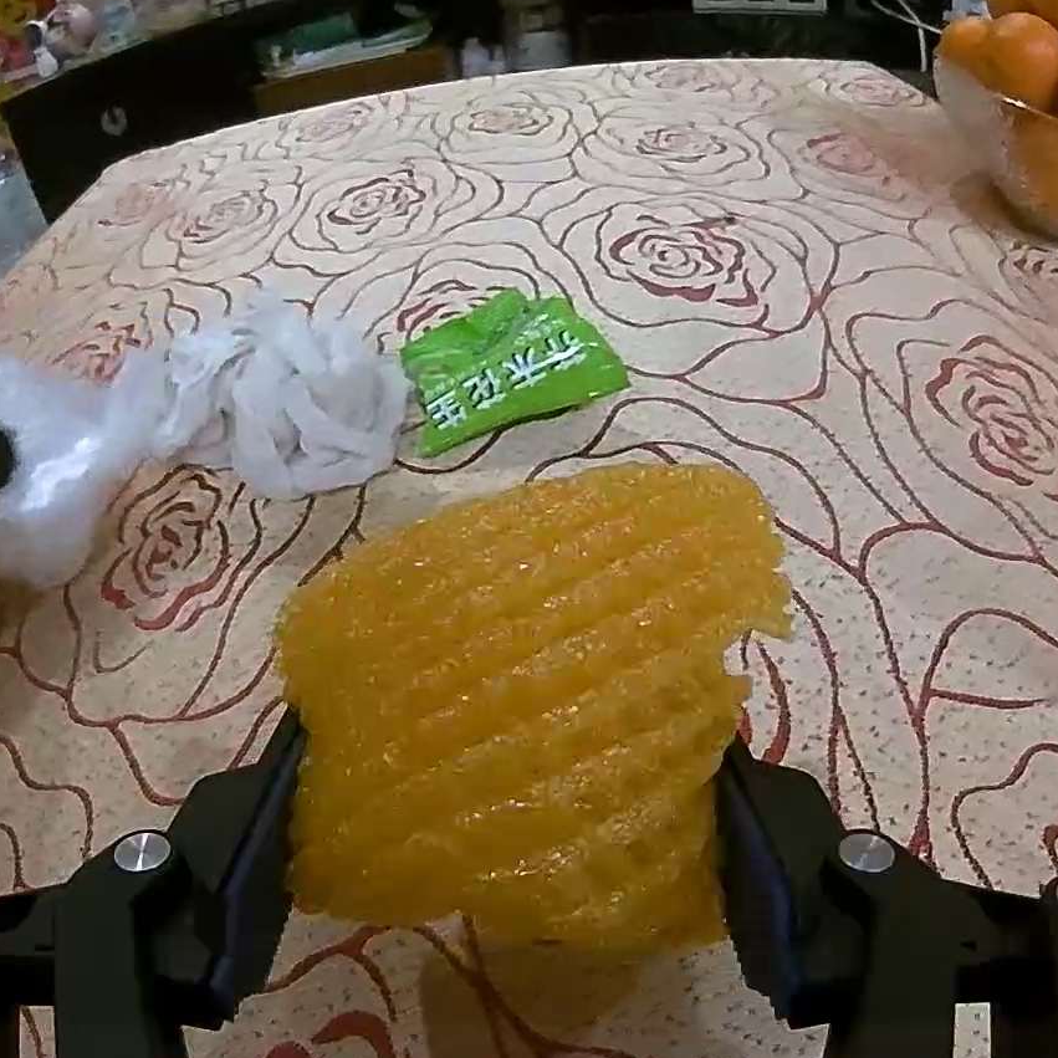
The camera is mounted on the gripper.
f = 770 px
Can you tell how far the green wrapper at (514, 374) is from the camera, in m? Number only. 0.211
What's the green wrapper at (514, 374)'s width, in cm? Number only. 5.6
